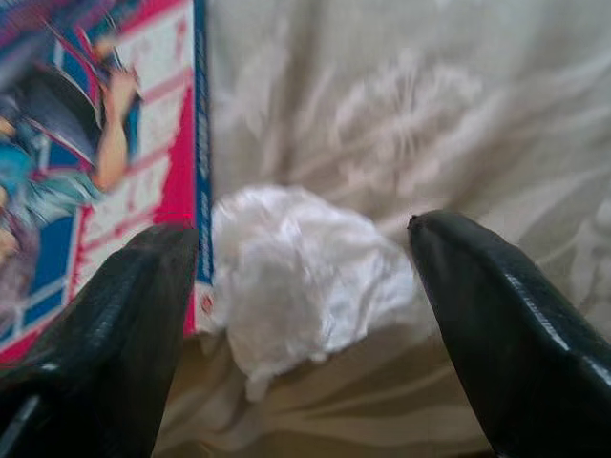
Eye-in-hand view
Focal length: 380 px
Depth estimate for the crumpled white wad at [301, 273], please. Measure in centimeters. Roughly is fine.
12
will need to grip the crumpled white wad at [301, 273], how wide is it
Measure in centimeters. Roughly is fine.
6
